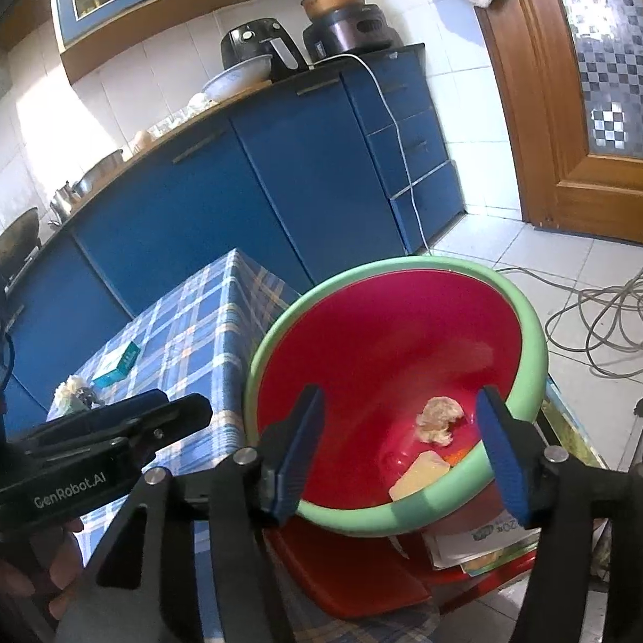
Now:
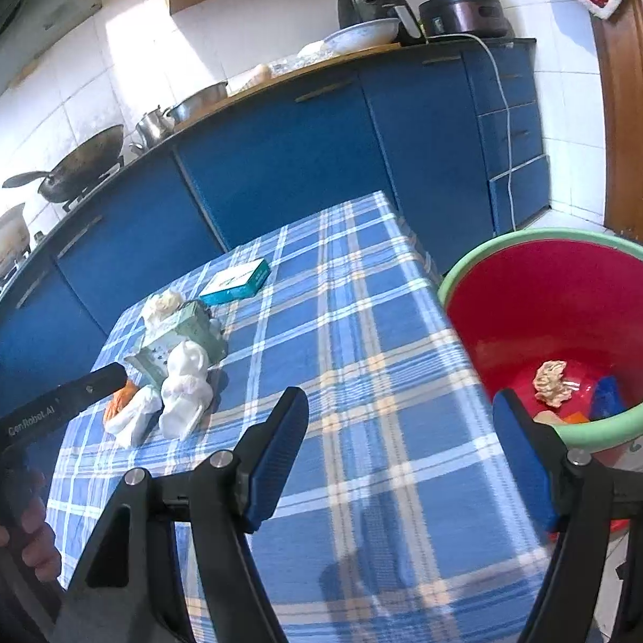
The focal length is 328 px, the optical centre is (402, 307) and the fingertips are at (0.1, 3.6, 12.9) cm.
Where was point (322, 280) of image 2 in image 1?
[165, 360]
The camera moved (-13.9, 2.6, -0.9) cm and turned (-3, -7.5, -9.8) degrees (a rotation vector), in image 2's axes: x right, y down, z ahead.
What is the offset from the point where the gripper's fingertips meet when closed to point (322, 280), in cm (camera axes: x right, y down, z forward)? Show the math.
Match in image 1: (165, 360)
Lens distortion: too large to triangulate
Depth by eye ≈ 32.0 cm
Right of the camera ≈ -8.0 cm
Down from the camera ≈ -2.7 cm
From the fingertips = (right, down, depth) - fingertips = (-8.0, -2.7, 32.0) - (0.1, 3.6, 12.9) = (-8.1, -6.3, 19.1) cm
Between the fingers? no
